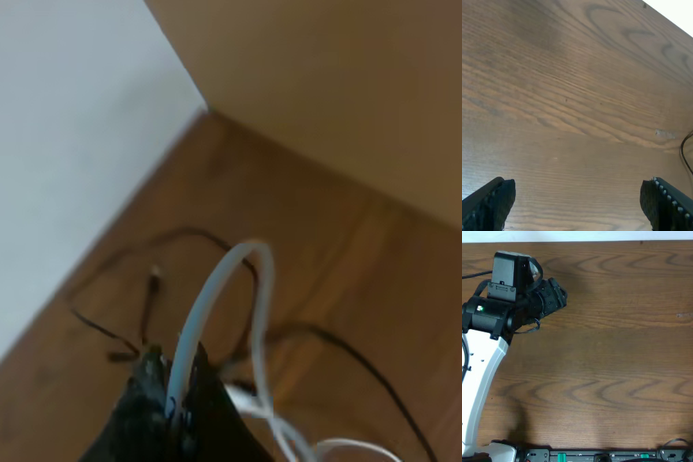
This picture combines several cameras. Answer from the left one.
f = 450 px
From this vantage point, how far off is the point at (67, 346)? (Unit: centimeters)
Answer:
Depth: 60.7 cm.
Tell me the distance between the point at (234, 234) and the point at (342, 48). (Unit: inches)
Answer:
About 11.0 in apart.
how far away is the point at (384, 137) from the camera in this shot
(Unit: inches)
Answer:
17.7 in from the camera.
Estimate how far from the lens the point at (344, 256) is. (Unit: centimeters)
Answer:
53.4 cm, roughly.
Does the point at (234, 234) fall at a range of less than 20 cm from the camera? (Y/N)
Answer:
N
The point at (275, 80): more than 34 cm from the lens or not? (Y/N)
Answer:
Y
